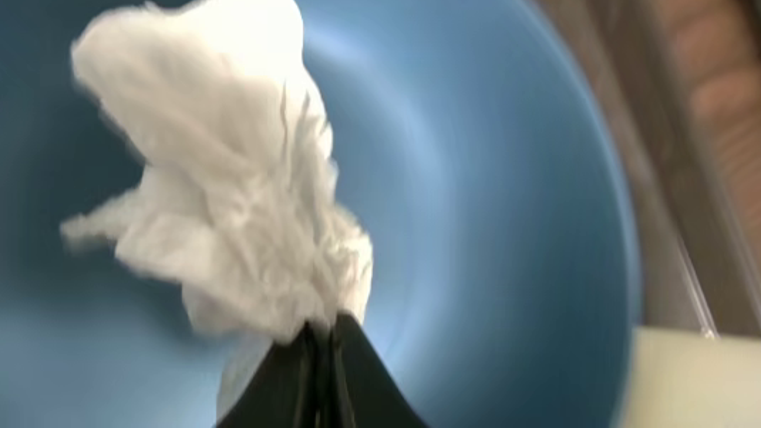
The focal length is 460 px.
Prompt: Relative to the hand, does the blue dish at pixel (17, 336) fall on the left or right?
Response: Left, I think.

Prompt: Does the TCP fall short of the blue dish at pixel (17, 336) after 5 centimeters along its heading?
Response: No.

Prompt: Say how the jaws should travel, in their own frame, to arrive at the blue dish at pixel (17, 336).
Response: Move 8.0 centimeters to the left, 2.2 centimeters down and 2.0 centimeters forward.

